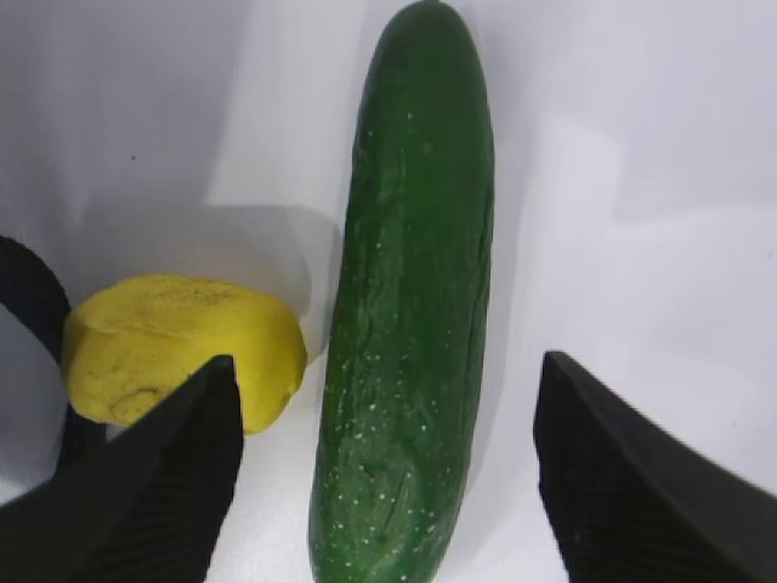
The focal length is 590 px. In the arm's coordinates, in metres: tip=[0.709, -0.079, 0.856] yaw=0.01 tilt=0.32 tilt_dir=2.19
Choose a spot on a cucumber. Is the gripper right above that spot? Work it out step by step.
Cucumber: at (414, 303)
Where the gripper would land: (403, 353)
Offset right in the image ~ 0.002 m
Offset up in the image ~ 0.012 m
Image right, in the arm's axes = (cos(yaw), sin(yaw)) = (cos(0.01), sin(0.01)) = (1.000, 0.010)
Image up, in the arm's axes = (-sin(yaw), cos(yaw)) = (-0.010, 1.000)
Move = offset right * image right + offset up * image up = 0.002 * (1.000, 0.010) + 0.012 * (-0.010, 1.000) = (0.002, 0.012) m
Target = tip + move = (0.709, -0.079) + (0.002, 0.012) = (0.711, -0.067) m
Length of the move = sqrt(0.002**2 + 0.012**2) = 0.012 m
Lined up (within 0.02 m)? 0.012 < 0.02, so yes
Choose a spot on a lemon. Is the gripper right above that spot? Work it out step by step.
Lemon: at (182, 347)
Where the gripper would land: (403, 353)
Offset right in the image ~ -0.057 m
Offset up in the image ~ 0.000 m
Image right, in the arm's axes = (cos(yaw), sin(yaw)) = (cos(0.01), sin(0.01)) = (1.000, 0.010)
Image up, in the arm's axes = (-sin(yaw), cos(yaw)) = (-0.010, 1.000)
Move = offset right * image right + offset up * image up = -0.057 * (1.000, 0.010) + 0.000 * (-0.010, 1.000) = (-0.057, -0.001) m
Target = tip + move = (0.709, -0.079) + (-0.057, -0.001) = (0.652, -0.080) m
Length of the move = sqrt((-0.057)**2 + (-0.001)**2) = 0.057 m
Lined up (within 0.02 m)? 0.057 >= 0.02, so no
